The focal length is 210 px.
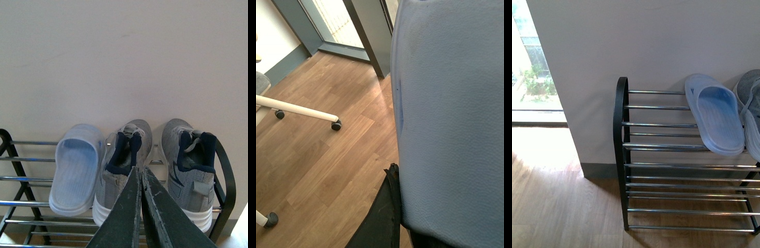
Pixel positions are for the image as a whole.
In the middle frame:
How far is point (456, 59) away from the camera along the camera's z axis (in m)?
0.065

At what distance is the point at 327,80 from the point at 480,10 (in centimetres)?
137.8

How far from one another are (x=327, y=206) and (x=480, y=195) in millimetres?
801

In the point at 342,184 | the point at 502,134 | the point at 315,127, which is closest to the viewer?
the point at 502,134

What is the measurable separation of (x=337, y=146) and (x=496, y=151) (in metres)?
0.922

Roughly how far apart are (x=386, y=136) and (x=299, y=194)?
439 millimetres

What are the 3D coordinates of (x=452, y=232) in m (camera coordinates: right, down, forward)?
(0.021, 0.032, 0.059)

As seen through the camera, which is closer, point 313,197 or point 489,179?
point 489,179

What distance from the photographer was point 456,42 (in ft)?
0.214

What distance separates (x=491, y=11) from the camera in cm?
6.2

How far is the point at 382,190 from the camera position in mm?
77

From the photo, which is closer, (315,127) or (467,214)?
(467,214)

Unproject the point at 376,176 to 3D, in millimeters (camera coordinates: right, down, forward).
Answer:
(-13, 200, 778)

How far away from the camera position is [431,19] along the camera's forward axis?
70 mm

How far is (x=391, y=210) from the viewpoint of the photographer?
0.067 metres

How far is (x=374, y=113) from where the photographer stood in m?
1.009

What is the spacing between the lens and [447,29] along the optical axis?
0.219 feet

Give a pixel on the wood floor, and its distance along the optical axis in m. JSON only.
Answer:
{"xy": [331, 170], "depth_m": 0.875}
